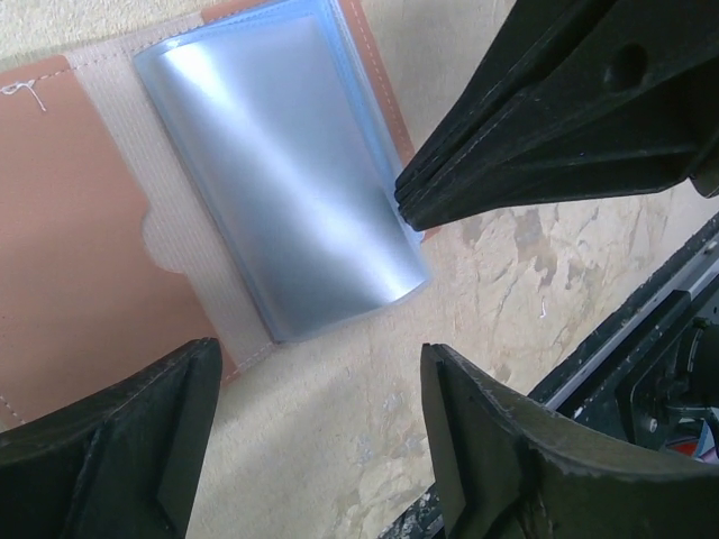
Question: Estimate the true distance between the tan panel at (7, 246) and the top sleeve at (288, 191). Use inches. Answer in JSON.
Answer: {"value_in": 3.0}

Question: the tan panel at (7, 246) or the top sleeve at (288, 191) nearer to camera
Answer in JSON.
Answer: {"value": "tan panel"}

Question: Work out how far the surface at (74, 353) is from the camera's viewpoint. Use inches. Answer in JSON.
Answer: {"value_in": 5.2}

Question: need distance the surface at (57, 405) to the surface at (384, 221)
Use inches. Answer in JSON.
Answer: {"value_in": 4.4}

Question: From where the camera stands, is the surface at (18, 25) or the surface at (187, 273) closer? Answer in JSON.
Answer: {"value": "surface at (18, 25)"}

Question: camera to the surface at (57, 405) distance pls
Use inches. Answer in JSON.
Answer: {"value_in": 5.1}

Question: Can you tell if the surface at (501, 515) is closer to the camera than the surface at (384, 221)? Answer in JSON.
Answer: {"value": true}

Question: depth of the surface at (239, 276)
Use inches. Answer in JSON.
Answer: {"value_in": 6.3}

